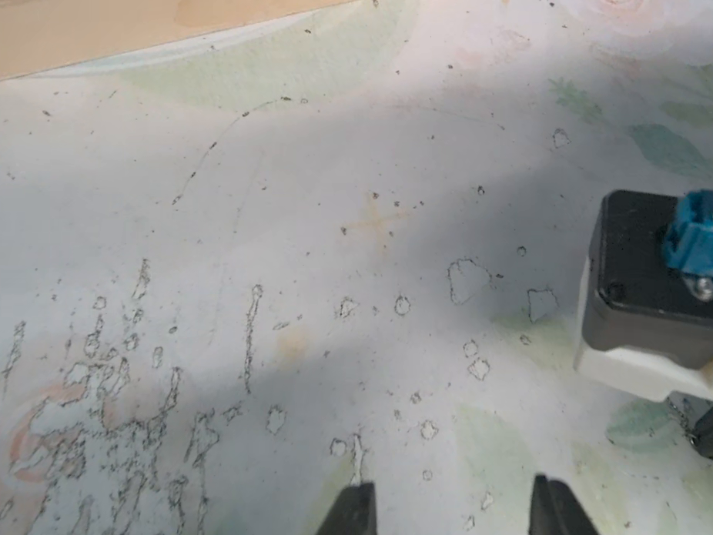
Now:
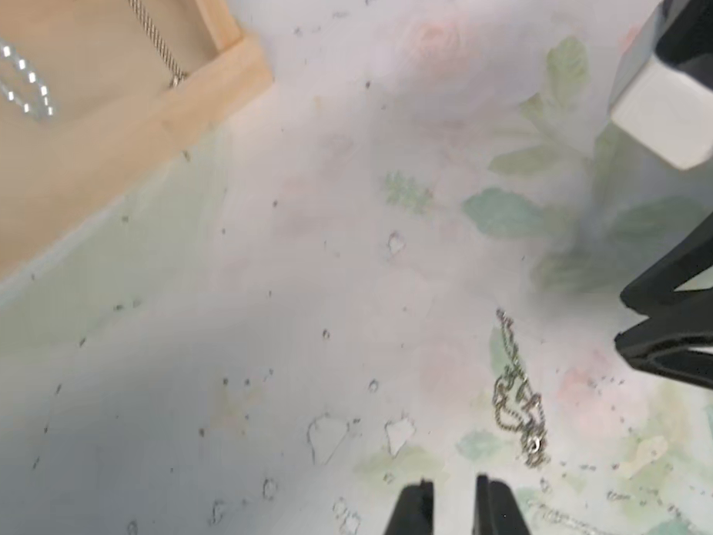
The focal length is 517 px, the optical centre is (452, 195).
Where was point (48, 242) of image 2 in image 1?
[237, 21]
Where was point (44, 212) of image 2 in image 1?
out of view
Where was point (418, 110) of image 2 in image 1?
[595, 39]
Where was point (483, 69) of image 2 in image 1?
[661, 29]
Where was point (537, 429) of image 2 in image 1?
hidden
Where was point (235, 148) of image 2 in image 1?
[421, 11]
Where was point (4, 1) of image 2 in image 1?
out of view
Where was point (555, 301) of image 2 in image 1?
out of view
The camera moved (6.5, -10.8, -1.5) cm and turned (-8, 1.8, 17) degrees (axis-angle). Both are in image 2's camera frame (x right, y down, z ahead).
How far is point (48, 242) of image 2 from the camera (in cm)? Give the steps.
Same point in image 1: (237, 21)
Lens distortion: small, but non-square pixels can throw off triangulation
Depth by eye ≈ 27.5 cm
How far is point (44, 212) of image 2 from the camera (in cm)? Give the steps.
Same point in image 1: out of view, so can't triangulate
Depth by eye ≈ 26.2 cm
